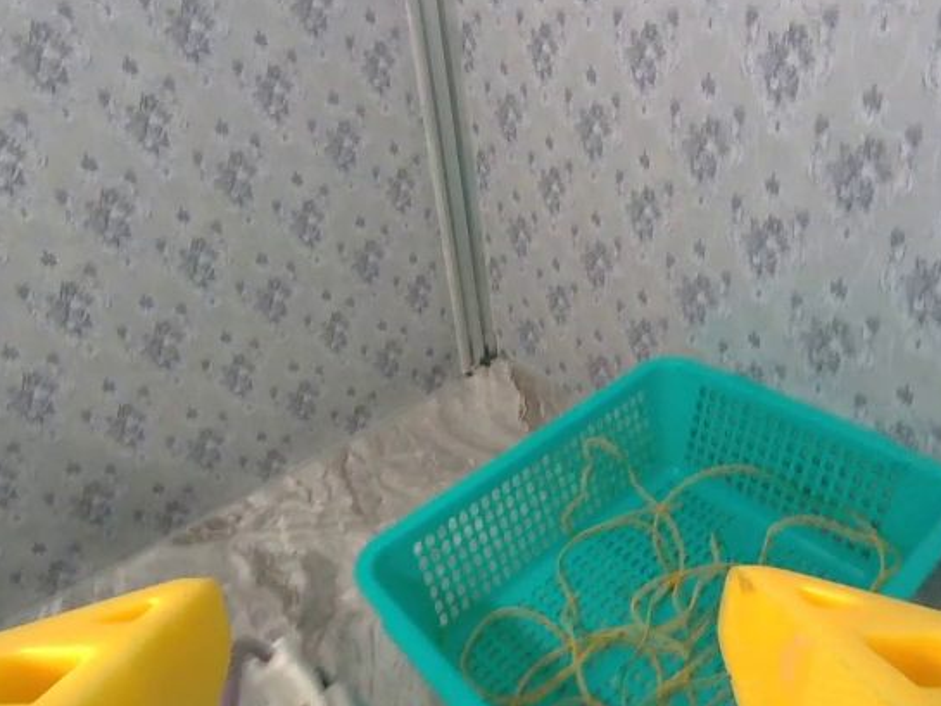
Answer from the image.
Projected onto the approach axis, the distance from the fingertips to the teal basket near (429, 565) comes to 30.5 cm.
Measured against the claw, the teal basket near (429, 565) lies left.
